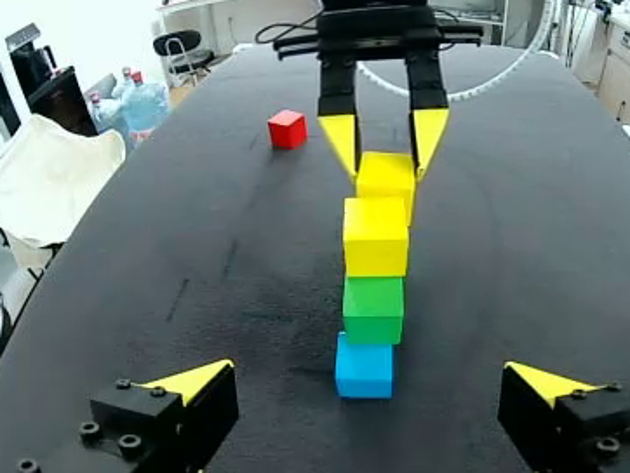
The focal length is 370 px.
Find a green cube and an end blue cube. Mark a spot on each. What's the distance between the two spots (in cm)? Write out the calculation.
Green cube: pixel (371, 303), depth ≈ 18.4 cm
End blue cube: pixel (362, 366), depth ≈ 18.8 cm
Offset across the image ≈ 3.6 cm
Depth offset = 18.8 − 18.4 = 0.4 cm
Total distance = √(offset across the image² + depth offset²) = √(3.6² + 0.4²) = 3.6 cm
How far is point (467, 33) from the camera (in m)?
0.209
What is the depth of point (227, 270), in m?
0.275
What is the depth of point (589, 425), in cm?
5.9
